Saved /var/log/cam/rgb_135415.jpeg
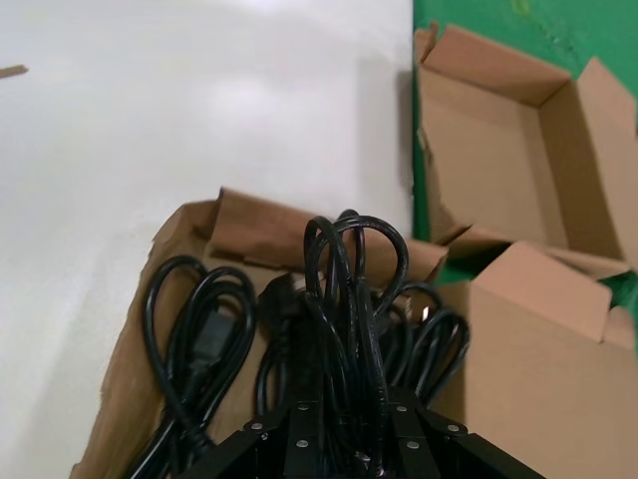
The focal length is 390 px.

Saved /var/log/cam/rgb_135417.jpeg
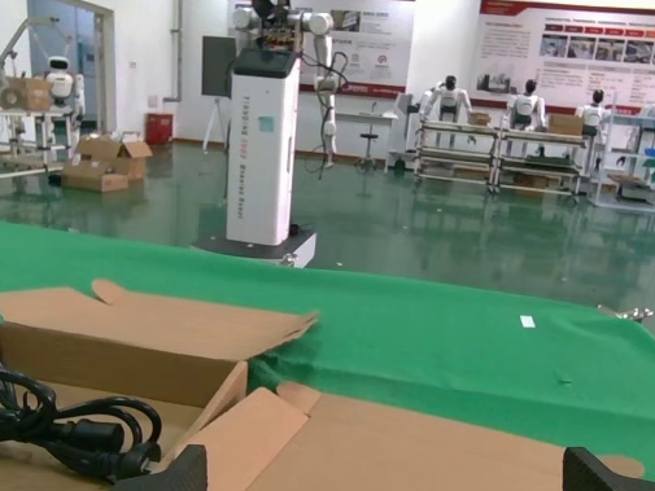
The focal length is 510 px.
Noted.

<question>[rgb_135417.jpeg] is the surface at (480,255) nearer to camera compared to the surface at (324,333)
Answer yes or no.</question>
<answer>No</answer>
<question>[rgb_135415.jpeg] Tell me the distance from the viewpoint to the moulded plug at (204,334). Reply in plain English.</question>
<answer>The moulded plug at (204,334) sits about 252mm away.</answer>
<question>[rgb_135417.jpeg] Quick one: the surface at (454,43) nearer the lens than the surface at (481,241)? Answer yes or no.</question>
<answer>No</answer>
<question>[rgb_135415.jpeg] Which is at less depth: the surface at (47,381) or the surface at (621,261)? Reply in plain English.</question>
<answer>The surface at (47,381) is nearer.</answer>
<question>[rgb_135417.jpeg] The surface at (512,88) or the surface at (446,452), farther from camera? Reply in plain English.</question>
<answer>I think the surface at (512,88).</answer>
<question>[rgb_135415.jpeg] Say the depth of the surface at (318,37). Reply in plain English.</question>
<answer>I'd estimate 431mm.</answer>
